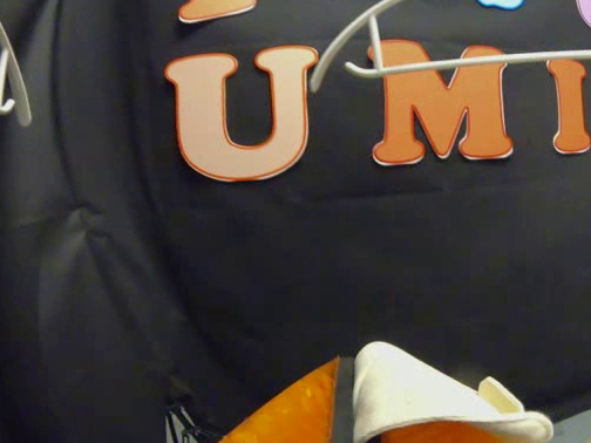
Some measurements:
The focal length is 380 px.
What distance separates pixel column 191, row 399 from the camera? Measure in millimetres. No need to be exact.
852
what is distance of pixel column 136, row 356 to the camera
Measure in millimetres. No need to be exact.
725
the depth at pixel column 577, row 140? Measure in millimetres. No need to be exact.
716
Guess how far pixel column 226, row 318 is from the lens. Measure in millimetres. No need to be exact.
810
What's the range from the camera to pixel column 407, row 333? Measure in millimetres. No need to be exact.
801
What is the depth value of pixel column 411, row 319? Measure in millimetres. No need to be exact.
795
